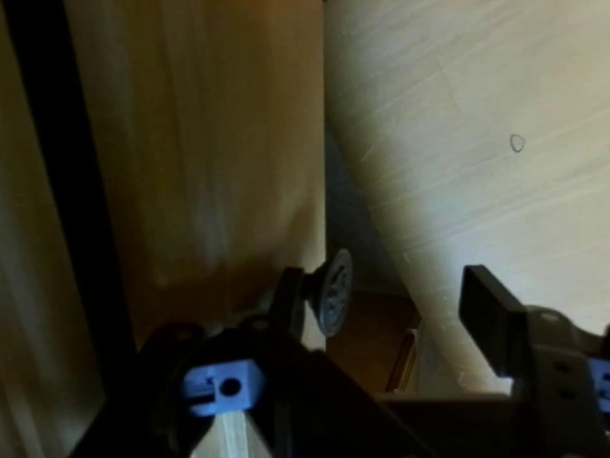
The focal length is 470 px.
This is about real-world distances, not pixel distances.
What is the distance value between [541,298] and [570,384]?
13.17 inches

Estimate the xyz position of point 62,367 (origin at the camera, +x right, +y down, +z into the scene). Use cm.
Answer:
(-5.3, 3.0, 10.1)

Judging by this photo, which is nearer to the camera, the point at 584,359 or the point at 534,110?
the point at 584,359

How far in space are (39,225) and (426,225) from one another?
35.2 cm

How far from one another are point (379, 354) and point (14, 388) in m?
0.706

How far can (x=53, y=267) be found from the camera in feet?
0.309

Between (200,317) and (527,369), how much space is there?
0.086 meters

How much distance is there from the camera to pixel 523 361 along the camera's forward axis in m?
0.105

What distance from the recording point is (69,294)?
0.099 m

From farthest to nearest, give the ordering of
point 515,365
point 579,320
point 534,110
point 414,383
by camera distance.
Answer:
point 414,383
point 579,320
point 534,110
point 515,365

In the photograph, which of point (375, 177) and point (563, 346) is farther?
point (375, 177)

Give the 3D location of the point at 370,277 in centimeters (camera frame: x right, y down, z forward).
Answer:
(12.8, 9.5, 90.8)

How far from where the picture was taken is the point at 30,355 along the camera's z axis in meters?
0.096

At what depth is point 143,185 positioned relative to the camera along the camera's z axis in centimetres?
11.4

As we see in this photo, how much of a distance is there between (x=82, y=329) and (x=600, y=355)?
0.405 ft

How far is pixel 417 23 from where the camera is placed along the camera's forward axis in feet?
1.147

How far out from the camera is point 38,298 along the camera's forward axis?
93mm

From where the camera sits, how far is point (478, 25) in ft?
1.108

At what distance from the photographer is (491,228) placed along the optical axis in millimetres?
387

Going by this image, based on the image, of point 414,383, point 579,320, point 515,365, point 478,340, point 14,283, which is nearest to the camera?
point 14,283

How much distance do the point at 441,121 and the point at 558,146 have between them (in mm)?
87

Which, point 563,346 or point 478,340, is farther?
point 478,340

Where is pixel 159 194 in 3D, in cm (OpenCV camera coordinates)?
(-3.7, -0.9, 11.8)
